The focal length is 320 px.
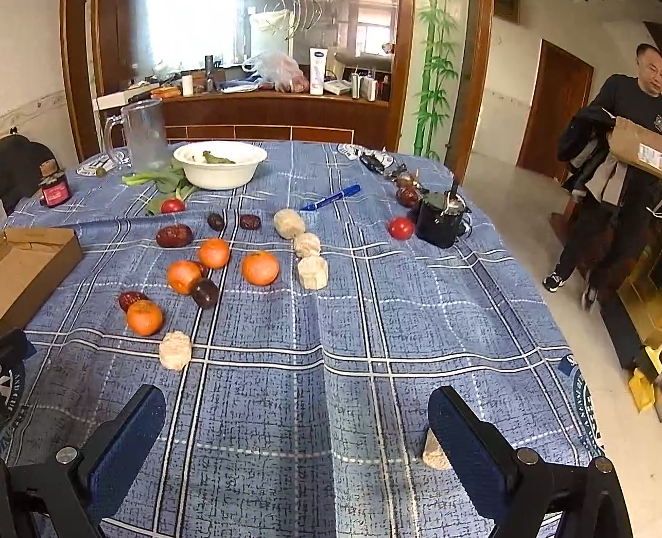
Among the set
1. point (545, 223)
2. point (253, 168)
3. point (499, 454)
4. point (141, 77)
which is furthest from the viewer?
point (545, 223)

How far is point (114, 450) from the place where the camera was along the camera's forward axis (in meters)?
0.057

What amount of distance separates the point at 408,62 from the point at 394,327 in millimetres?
911

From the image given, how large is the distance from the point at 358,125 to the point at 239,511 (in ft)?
3.403

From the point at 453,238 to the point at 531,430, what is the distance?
264 mm

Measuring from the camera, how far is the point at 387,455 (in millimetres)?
185

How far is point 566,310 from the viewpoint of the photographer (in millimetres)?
1567

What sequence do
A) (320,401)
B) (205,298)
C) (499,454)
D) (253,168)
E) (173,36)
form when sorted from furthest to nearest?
(173,36), (253,168), (205,298), (320,401), (499,454)

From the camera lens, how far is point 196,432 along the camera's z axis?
7.13 inches

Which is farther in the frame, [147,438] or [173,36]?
[173,36]

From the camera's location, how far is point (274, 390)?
21.6 centimetres

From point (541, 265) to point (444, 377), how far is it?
2.185 meters

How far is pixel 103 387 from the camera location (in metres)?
0.191

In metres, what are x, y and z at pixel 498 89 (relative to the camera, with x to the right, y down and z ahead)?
(2.299, -2.437, 3.325)

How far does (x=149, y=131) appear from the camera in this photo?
0.459 m

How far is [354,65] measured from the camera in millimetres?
982

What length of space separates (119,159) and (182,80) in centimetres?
56.8

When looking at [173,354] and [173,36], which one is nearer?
[173,354]

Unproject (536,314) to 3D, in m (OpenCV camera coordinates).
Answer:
(0.228, 0.044, 0.294)

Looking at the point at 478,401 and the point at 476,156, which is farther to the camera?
the point at 476,156

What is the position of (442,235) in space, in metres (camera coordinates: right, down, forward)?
(0.143, -0.045, 0.387)

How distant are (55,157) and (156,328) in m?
1.566

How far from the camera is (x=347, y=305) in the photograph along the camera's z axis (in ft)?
0.973
